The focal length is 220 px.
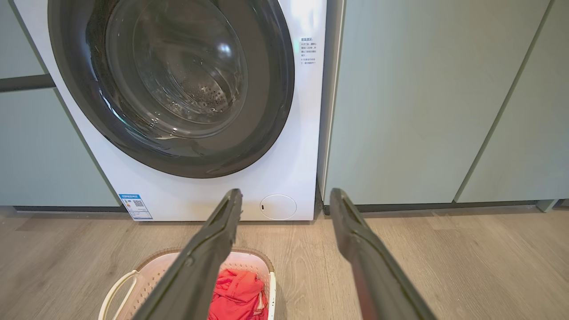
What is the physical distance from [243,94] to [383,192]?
49.7 cm

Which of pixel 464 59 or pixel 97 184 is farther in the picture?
pixel 97 184

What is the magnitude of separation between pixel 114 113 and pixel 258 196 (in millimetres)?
414

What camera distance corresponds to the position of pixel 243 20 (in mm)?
395

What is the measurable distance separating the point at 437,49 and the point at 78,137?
2.946ft

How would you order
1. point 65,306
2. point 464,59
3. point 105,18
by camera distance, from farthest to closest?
point 65,306 → point 464,59 → point 105,18

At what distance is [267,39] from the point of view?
40.6cm

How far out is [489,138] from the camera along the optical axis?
1.899 ft

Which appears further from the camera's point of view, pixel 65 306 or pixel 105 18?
pixel 65 306

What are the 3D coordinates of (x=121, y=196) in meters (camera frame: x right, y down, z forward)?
(-0.495, 0.120, 0.669)

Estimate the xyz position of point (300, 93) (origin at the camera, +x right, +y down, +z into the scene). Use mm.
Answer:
(41, -143, 488)

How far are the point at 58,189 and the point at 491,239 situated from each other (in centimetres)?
138.0

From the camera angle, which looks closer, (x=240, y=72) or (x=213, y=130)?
(x=240, y=72)

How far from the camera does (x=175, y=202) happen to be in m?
0.676

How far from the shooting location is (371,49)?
457 mm

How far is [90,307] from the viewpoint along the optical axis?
0.524 meters

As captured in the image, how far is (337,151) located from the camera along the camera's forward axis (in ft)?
1.923

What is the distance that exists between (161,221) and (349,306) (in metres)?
0.647

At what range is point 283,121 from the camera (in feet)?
1.569

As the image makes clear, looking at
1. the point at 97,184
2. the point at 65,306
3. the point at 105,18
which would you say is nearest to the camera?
the point at 105,18

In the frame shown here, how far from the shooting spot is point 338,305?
52.1 cm

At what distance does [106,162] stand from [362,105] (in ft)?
2.279

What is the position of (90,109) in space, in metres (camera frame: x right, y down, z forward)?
(-0.429, -0.109, 0.481)
